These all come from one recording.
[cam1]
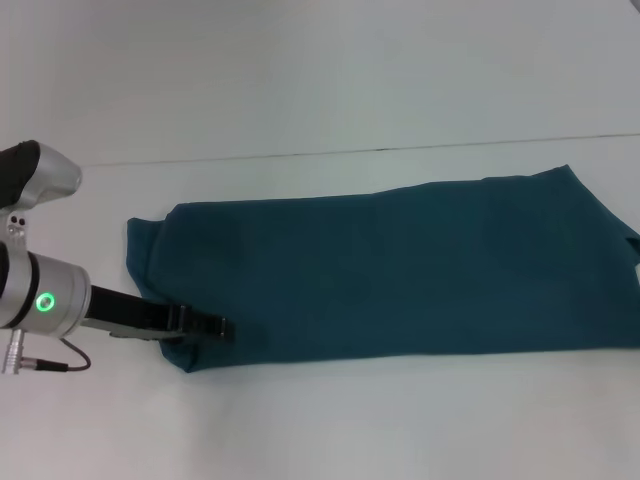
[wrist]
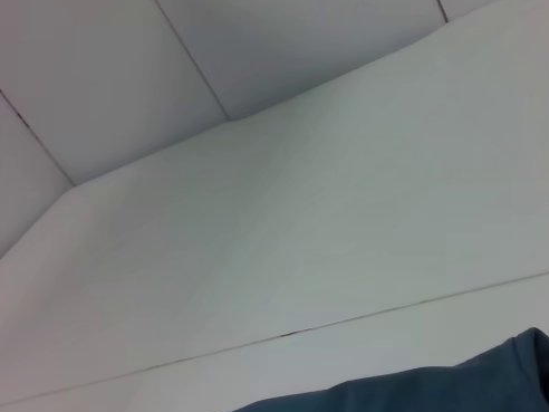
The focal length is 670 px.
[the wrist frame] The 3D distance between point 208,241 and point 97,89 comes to 0.514 meters.
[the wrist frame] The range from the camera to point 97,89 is 1.164 meters.
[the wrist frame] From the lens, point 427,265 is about 0.501 meters away.
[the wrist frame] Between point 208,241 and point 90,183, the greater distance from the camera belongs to point 90,183.
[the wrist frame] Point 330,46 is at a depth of 0.999 meters.
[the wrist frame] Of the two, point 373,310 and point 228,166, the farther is point 228,166.
